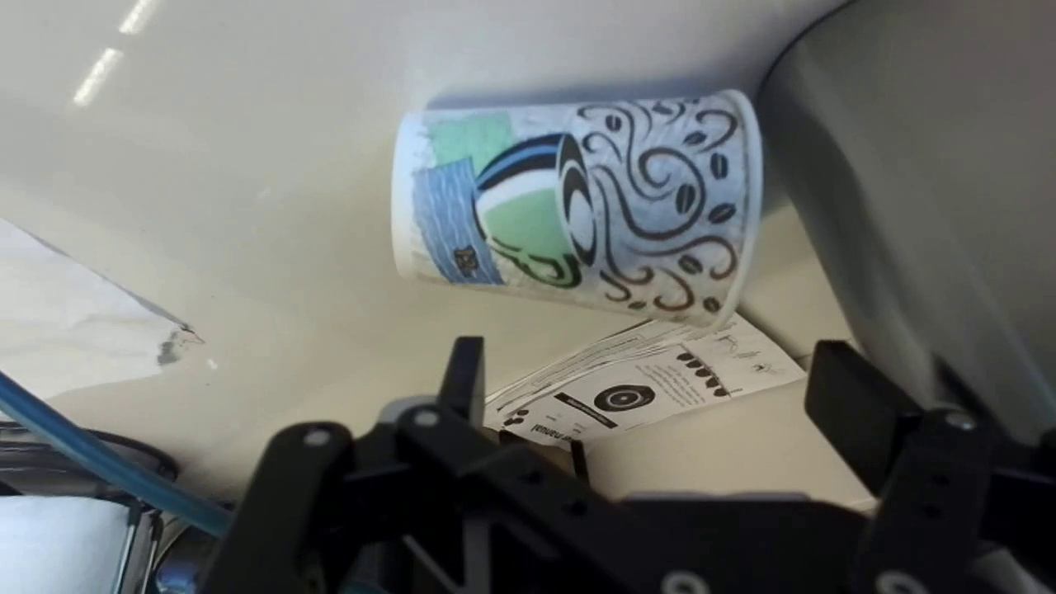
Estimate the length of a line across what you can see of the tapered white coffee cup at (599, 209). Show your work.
Actual size: about 12.4 cm
Edges: (392, 209), (761, 209)
Size in the image = 761 - 392 = 369 px
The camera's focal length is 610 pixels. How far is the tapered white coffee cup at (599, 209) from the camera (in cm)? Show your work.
Distance = focal length * actual size / size in the image = 610 * 12.4 / 369 = 20.5 cm
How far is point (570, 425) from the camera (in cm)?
47.3
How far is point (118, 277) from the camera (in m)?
0.29
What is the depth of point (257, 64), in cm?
20.7
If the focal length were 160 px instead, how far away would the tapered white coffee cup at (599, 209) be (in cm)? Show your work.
Distance = focal length * actual size / size in the image = 160 * 12.4 / 369 = 5.4 cm
